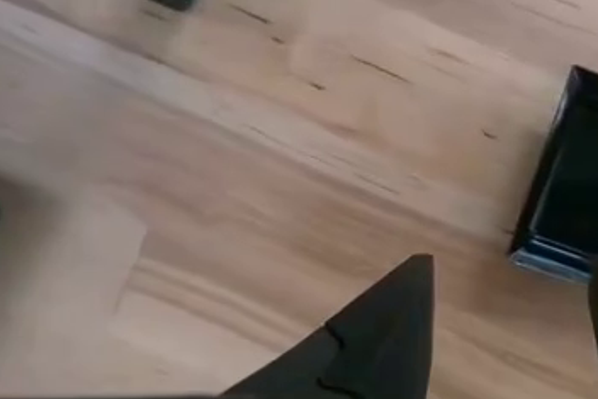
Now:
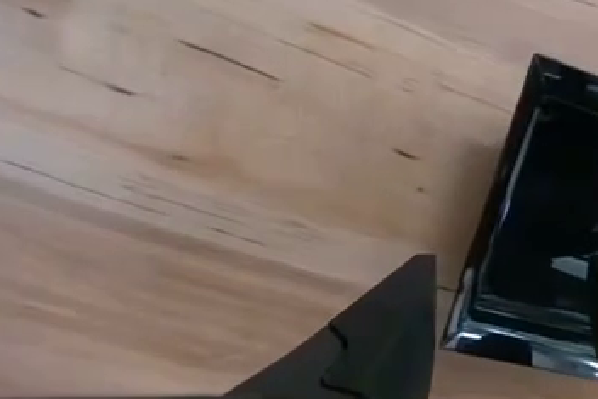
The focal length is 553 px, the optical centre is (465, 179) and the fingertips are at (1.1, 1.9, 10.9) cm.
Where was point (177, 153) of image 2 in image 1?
[345, 126]
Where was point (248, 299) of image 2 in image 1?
[377, 228]
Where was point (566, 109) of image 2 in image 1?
[597, 104]
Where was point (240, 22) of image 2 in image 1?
[390, 47]
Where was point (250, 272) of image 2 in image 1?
[380, 209]
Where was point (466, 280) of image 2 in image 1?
[521, 226]
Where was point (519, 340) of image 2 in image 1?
[561, 266]
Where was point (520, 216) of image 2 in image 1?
[562, 179]
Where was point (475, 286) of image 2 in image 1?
[529, 229]
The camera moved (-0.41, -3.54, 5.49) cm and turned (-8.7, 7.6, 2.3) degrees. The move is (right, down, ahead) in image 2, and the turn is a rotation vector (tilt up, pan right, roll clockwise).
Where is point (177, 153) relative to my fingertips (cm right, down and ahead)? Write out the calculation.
In image 1: (345, 126)
Lens distortion: small
Corrected for the turn = (345, 126) rotated by (8.7, -7.6, -2.3) degrees = (257, 42)
Parallax in y = 42 − 153 = -111 px
Pixels from centre = 42 − 179 = -137 px
Depth = (focal length × move down − pixels from centre × move ahead) ÷ parallax = (553 × (-3.54) − (-137) × 5.49) ÷ (-111) = (-1957.62 − (-752.13)) ÷ (-111) = -1205.49 ÷ (-111) = 10.9 cm
Right of the camera = (x − centre x) × depth ÷ focal length = (177 − 465) × 10.9 ÷ 553 = -5.7 cm
Down from the camera = (y − centre y) × depth ÷ focal length = (153 − 179) × 10.9 ÷ 553 = -0.5 cm
Offset = (right, down, depth) − fingertips = (-5.7, -0.5, 10.9) − (1.1, 1.9, 10.9) = (-6.8, -2.4, 0.0) cm
Between the fingers? no
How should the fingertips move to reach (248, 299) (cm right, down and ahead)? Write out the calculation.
In image 1: (377, 228)
Lens distortion: small
Corrected for the turn = (377, 228) rotated by (8.7, -7.6, -2.3) degrees = (300, 149)
Parallax in y = 149 − 299 = -150 px
Pixels from centre = 149 − 179 = -30 px
Depth = (focal length × move down − pixels from centre × move ahead) ÷ parallax = (553 × (-3.54) − (-30) × 5.49) ÷ (-150) = (-1957.62 − (-164.7)) ÷ (-150) = -1792.92 ÷ (-150) = 12.0 cm
Right of the camera = (x − centre x) × depth ÷ focal length = (248 − 465) × 12.0 ÷ 553 = -4.7 cm
Down from the camera = (y − centre y) × depth ÷ focal length = (299 − 179) × 12.0 ÷ 553 = 2.6 cm
Offset = (right, down, depth) − fingertips = (-4.7, 2.6, 12.0) − (1.1, 1.9, 10.9) = (-5.8, 0.7, 1.1) cm
Between the fingers? no
